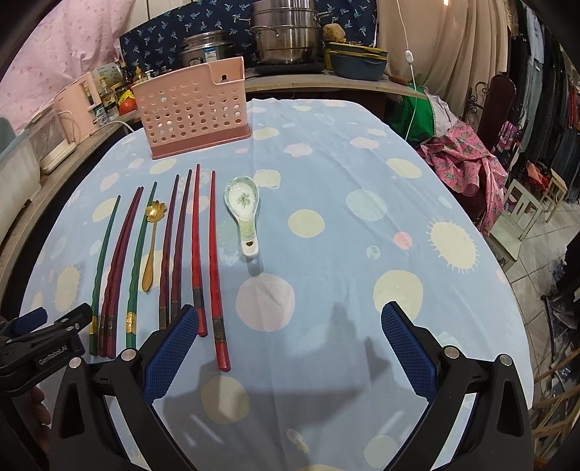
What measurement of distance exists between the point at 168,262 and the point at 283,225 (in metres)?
0.116

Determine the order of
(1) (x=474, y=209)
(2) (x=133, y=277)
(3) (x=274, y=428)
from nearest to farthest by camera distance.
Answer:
1. (3) (x=274, y=428)
2. (2) (x=133, y=277)
3. (1) (x=474, y=209)

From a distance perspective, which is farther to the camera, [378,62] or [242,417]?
[378,62]

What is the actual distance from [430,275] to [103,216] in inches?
16.00

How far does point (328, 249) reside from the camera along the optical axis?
19.3 centimetres

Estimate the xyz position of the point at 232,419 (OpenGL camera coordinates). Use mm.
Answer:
(-38, -113, -109)

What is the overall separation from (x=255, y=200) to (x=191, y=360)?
16.7cm

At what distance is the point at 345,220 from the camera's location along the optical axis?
213mm

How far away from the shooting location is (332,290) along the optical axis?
0.554 ft

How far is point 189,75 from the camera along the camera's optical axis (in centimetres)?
23.7

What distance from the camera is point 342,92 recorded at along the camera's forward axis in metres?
0.655

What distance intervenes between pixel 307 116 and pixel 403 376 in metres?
0.456

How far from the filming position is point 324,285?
172 mm

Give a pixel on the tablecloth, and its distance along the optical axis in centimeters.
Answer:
(326, 217), 21.7 centimeters

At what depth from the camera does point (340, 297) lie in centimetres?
16.5

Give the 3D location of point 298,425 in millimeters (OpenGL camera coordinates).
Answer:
(4, -114, -107)

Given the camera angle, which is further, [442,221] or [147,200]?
[147,200]

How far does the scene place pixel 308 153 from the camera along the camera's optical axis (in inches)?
11.82
